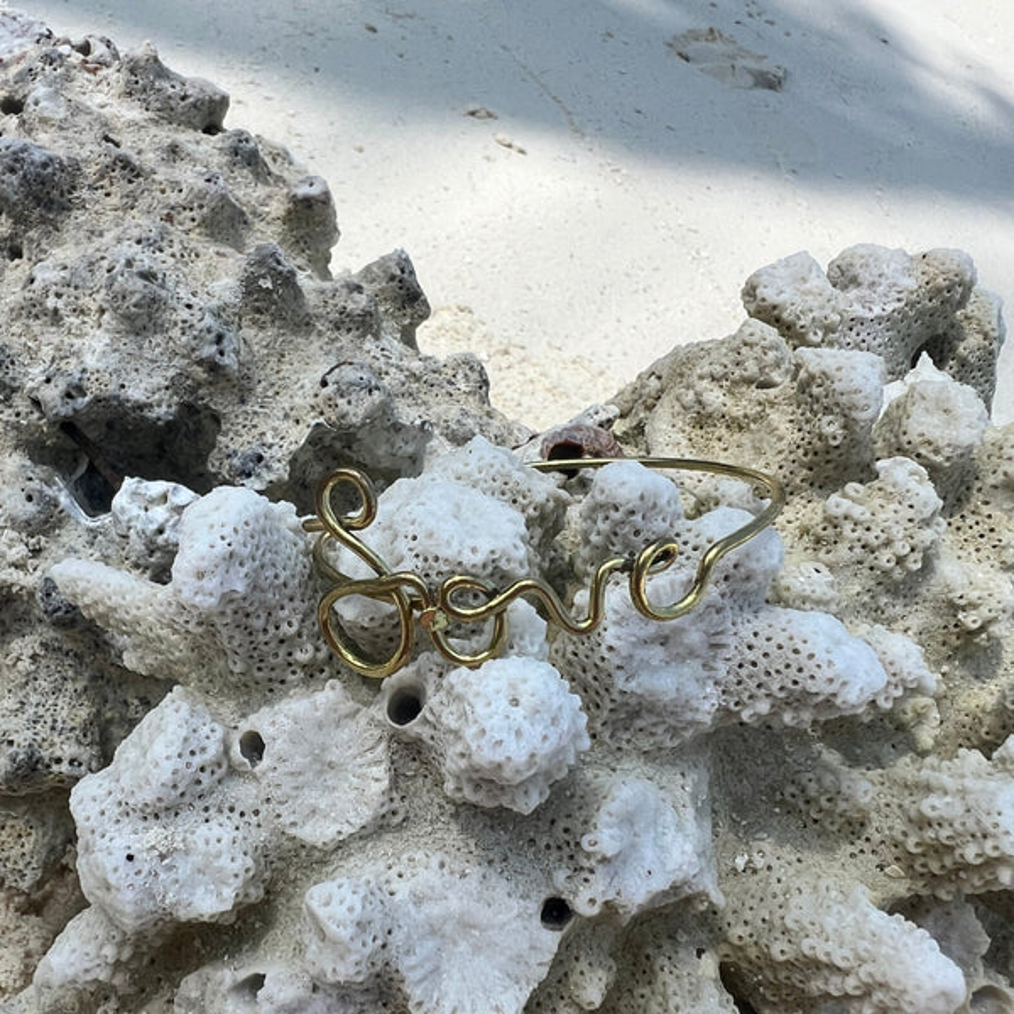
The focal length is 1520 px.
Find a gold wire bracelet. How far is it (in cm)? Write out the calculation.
Pixel: (496, 600)
Opposite edges: (323, 597), (776, 516)
Span in the image = √((776 − 323)² + (597 − 516)²) = 460 px
Physical span ≈ 6.3 cm
Distance = focal length × physical span / span in the image = 1520 × 6.3 / 460 = 20.8 cm
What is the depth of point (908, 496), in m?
0.243
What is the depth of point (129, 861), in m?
0.204
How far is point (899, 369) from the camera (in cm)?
29.1
